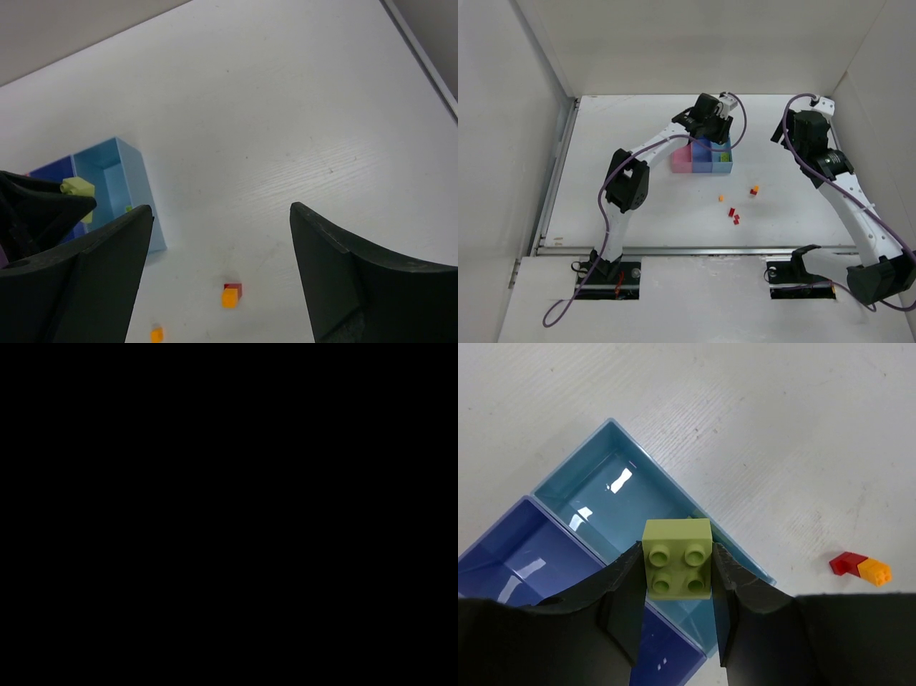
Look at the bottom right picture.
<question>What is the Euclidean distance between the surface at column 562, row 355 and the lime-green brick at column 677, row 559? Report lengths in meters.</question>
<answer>Roughly 0.229 m.</answer>
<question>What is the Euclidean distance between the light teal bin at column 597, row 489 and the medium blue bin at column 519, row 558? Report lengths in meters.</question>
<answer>Roughly 0.090 m.</answer>
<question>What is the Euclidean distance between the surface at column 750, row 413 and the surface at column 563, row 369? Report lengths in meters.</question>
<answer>Roughly 0.179 m.</answer>
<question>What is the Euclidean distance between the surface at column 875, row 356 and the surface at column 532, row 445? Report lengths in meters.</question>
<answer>Roughly 0.365 m.</answer>
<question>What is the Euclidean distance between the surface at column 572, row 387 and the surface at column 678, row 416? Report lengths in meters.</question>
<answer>Roughly 0.098 m.</answer>
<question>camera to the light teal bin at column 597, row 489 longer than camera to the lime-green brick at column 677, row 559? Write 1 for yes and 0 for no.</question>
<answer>1</answer>
